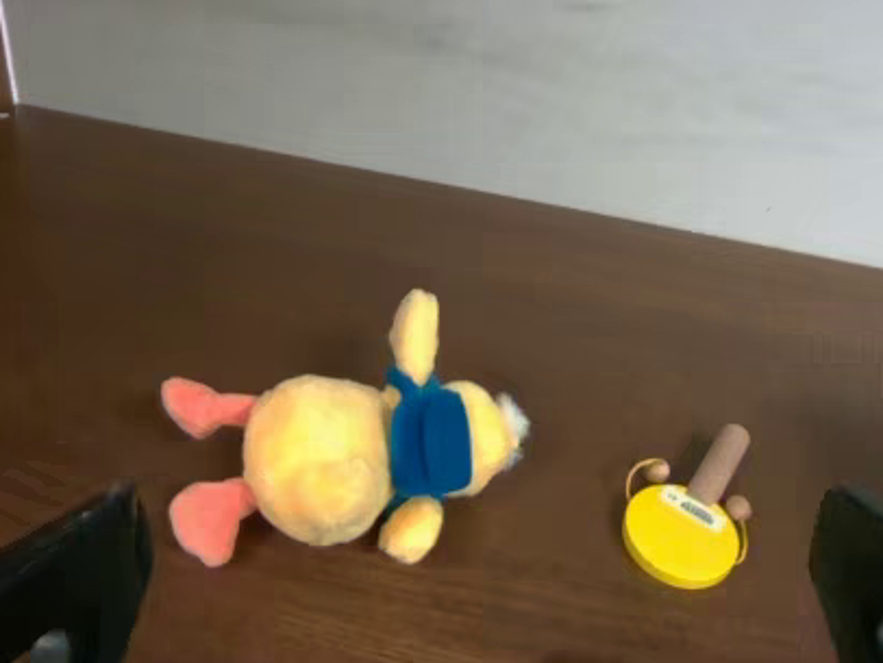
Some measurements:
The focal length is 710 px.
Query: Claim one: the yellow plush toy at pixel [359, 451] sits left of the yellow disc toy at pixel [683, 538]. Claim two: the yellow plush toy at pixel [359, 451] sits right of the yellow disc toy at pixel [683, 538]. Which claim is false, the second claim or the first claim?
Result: The second claim
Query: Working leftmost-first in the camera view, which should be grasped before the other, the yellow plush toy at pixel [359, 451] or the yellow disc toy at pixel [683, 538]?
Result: The yellow plush toy
